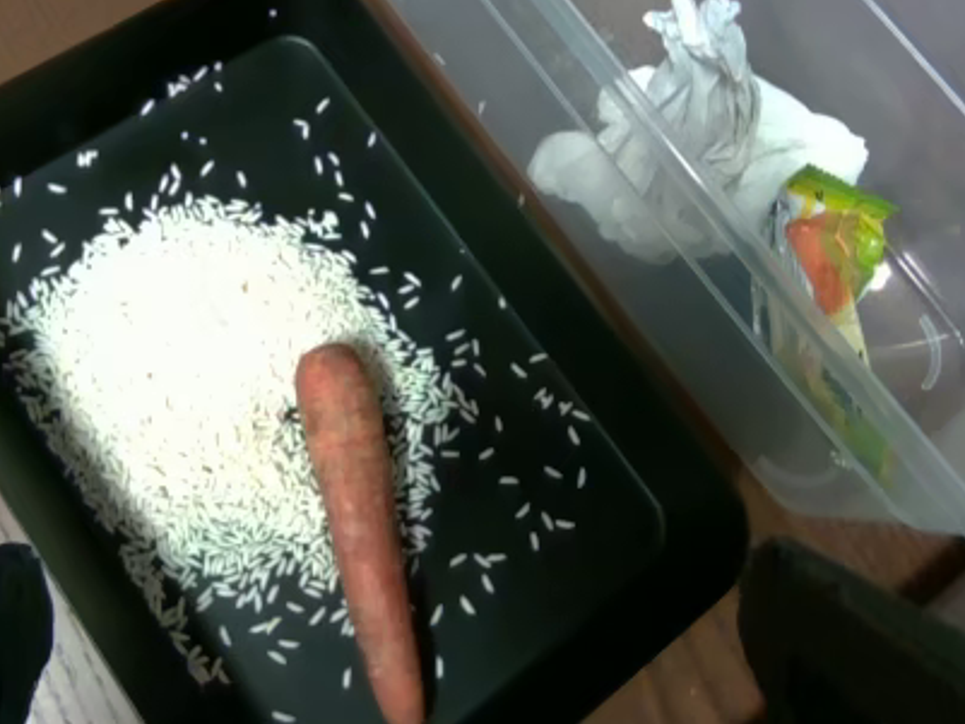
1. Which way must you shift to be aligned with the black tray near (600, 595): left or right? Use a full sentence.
In the photo, the black tray near (600, 595) is found to the right of the gripper.
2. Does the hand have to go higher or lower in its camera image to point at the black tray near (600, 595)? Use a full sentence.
From the wrist cam's viewpoint, getting the tool on the black tray near (600, 595) means going down.
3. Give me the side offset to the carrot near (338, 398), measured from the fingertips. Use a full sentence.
To line the gripper up with the carrot near (338, 398), it needs to move 1.6 cm to the left.
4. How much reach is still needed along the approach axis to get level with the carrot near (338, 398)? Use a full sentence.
Along where the gripper points, the separation between its tips and the carrot near (338, 398) is 14.7 cm.
